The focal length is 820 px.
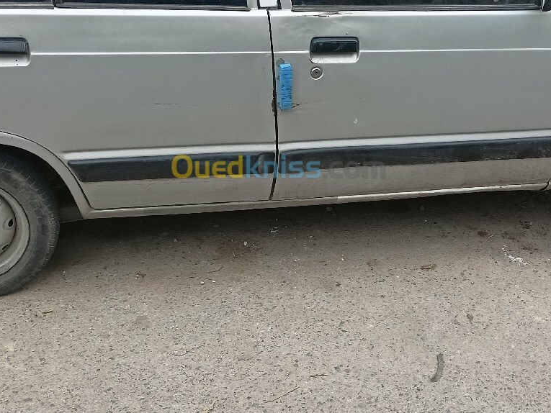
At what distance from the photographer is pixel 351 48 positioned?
2971 millimetres

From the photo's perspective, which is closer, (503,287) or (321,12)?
(321,12)

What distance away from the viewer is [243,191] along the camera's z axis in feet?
10.6

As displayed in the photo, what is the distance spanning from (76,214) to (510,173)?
1.78m

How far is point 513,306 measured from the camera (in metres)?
3.33

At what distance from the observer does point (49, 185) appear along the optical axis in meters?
3.17

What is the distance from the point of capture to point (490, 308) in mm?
3315

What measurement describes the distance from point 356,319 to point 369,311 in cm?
7

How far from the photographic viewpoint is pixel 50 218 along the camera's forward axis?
3.15 metres

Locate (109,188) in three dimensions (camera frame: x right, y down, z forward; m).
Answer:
(-0.63, -0.07, 3.12)

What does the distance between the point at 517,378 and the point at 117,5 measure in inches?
76.0

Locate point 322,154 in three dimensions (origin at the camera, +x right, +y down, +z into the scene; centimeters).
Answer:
(18, -20, 318)

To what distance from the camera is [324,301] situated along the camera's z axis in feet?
10.9

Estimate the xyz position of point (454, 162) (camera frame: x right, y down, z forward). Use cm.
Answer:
(72, -18, 333)

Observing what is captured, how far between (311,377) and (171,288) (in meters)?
0.75

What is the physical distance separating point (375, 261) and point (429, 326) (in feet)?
1.52

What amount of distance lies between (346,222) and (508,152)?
847mm

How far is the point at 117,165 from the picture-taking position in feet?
10.0

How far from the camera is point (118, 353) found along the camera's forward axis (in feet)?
9.92
